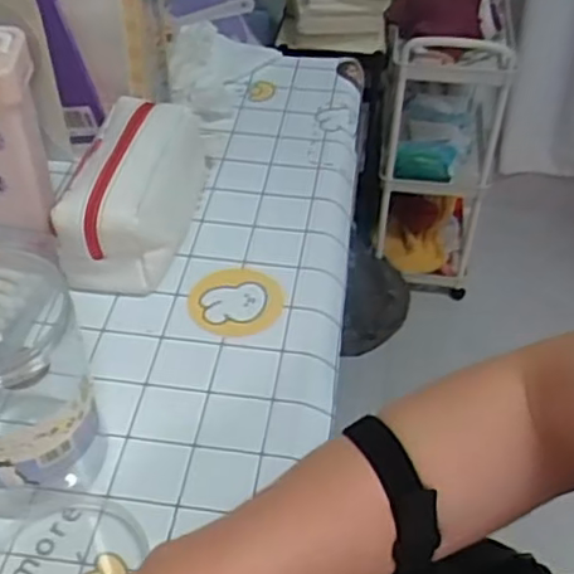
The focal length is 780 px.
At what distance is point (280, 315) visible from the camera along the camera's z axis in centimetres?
65.9

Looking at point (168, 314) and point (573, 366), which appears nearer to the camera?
point (573, 366)

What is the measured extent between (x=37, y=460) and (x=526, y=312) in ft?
5.63

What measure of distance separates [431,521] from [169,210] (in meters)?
0.36

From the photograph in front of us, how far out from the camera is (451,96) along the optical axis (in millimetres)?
1811

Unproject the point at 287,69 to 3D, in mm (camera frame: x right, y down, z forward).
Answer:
(1, -265, 966)

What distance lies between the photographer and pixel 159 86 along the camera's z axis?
0.80 meters

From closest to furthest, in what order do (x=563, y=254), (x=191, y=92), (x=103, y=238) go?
1. (x=103, y=238)
2. (x=191, y=92)
3. (x=563, y=254)

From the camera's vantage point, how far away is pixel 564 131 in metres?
1.97

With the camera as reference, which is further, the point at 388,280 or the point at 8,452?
the point at 388,280

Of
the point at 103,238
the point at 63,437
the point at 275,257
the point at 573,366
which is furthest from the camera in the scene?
the point at 275,257

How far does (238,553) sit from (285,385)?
0.758 feet

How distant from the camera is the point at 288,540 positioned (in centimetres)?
38.5

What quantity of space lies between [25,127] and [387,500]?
438 millimetres

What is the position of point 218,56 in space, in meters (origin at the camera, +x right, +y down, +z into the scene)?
(-0.083, -0.280, 0.960)

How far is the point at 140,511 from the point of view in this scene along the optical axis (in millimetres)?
520

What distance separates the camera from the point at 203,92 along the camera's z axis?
2.977ft

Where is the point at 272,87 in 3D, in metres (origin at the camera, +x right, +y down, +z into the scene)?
(-0.017, -0.237, 0.937)

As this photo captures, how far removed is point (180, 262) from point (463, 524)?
37.3 centimetres

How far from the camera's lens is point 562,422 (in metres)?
0.41

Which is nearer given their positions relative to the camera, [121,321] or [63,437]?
[63,437]

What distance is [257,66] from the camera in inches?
38.09

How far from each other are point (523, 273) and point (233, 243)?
144.2cm
